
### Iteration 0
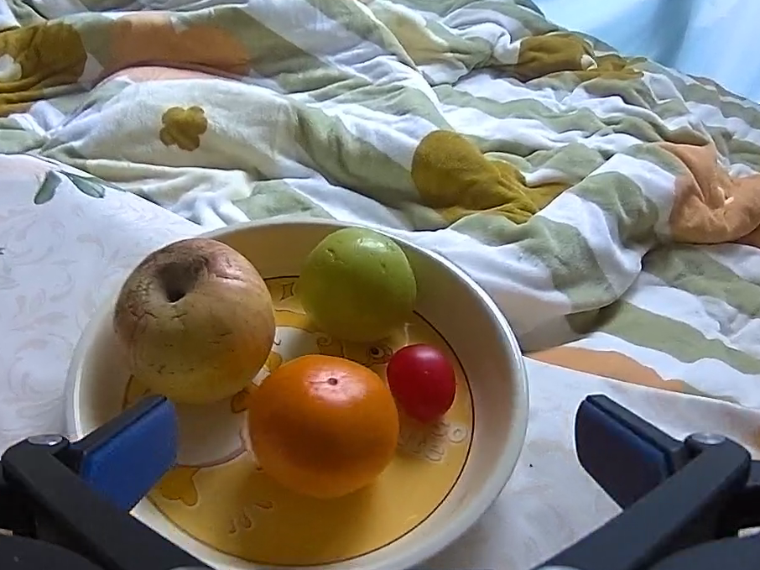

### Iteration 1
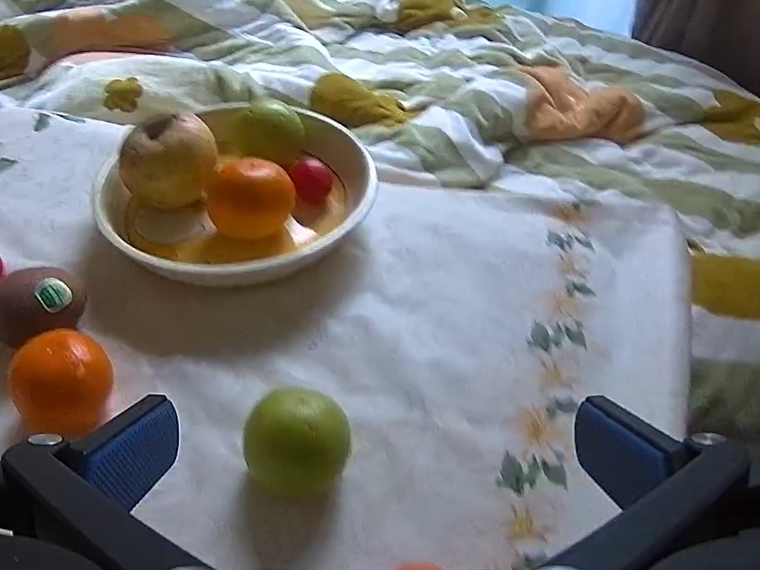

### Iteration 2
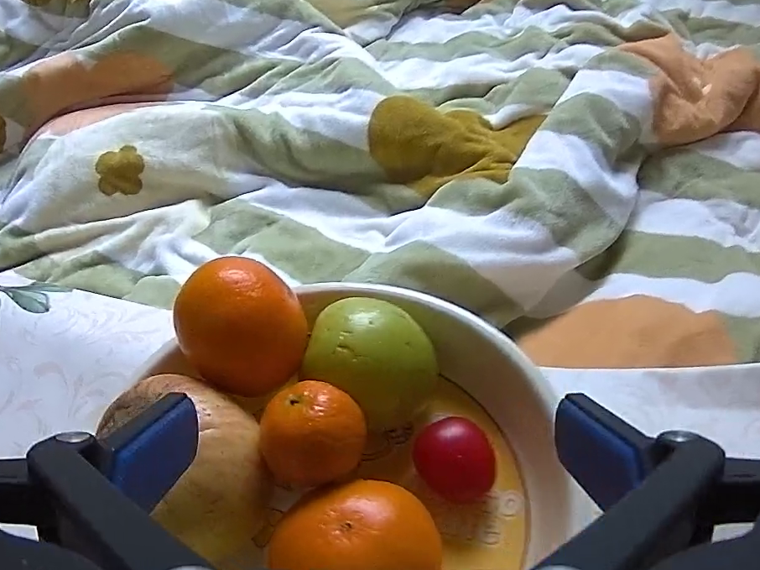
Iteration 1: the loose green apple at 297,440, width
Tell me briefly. Close to 4.9 centimeters.
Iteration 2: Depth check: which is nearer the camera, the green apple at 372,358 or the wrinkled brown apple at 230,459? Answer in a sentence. The wrinkled brown apple is nearer.
